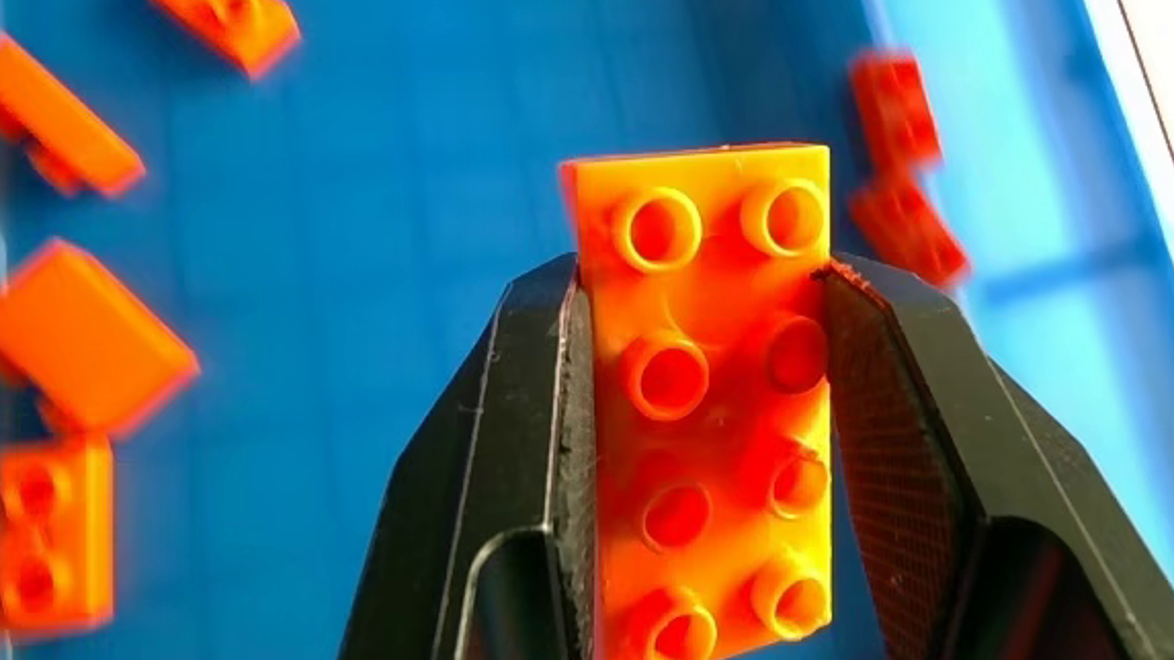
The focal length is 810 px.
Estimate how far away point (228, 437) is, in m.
0.16
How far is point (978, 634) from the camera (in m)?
0.06
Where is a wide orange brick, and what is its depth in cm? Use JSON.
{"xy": [705, 437], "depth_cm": 9.3}
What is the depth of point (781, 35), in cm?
21.8
